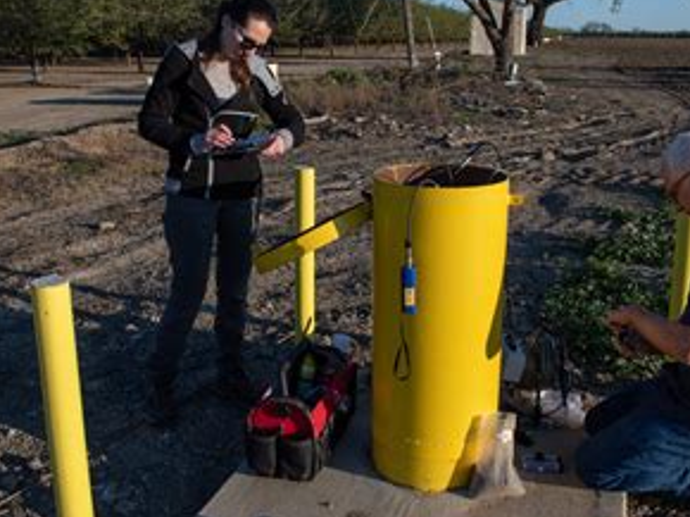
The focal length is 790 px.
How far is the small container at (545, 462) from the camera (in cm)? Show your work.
Edges: (522, 461), (562, 464)
True span ≈ 17.4 cm
Span in pixels = √((562 - 522)² + (464 - 461)²) = 40 px
Distance = focal length × true span / span in pixels = 790 × 17.4 / 40 = 343.6 cm
